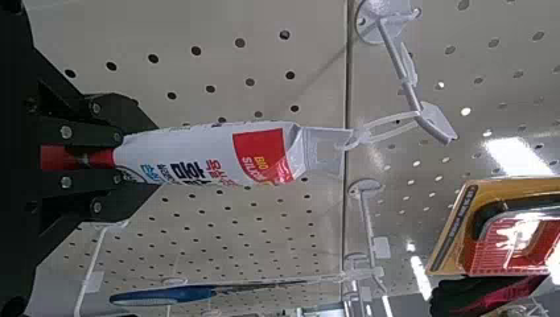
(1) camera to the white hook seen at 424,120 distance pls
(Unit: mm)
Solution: 119
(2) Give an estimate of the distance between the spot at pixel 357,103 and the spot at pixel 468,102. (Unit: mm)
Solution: 91
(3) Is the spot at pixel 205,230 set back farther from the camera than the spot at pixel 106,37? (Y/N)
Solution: Y.
